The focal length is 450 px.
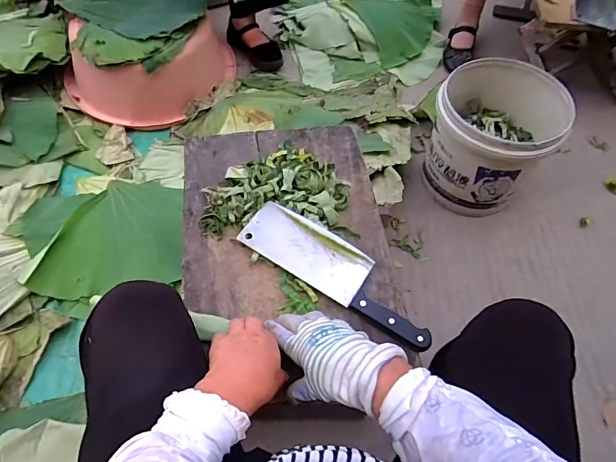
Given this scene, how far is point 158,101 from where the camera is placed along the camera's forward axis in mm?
1139

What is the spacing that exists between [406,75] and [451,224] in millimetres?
586

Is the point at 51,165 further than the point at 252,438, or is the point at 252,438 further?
the point at 51,165

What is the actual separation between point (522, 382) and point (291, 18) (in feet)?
4.38

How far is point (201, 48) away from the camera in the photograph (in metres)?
1.16

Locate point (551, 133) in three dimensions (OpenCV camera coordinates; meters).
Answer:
(0.548, -0.219, 1.038)

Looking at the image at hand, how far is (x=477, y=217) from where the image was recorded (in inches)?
41.47

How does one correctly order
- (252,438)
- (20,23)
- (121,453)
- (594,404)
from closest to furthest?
(121,453), (252,438), (594,404), (20,23)

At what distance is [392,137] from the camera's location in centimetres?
108.5

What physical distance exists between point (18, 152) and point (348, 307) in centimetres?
91.6

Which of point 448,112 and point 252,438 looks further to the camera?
point 448,112

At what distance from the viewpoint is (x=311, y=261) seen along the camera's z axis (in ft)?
2.01

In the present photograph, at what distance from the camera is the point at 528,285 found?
95.4 centimetres

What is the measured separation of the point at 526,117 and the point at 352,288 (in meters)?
0.75

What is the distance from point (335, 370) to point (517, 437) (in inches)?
6.47

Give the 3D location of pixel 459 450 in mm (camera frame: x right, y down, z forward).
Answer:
(123, 179, 373)

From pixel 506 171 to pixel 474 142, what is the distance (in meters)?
0.11

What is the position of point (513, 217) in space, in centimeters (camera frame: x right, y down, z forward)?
(47.7, -3.2, 106.7)

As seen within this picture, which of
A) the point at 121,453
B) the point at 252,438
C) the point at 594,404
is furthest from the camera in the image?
the point at 594,404

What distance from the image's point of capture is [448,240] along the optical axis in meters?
1.05

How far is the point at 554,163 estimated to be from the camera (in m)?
1.10

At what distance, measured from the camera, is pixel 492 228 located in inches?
41.93

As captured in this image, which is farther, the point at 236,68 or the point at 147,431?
the point at 236,68
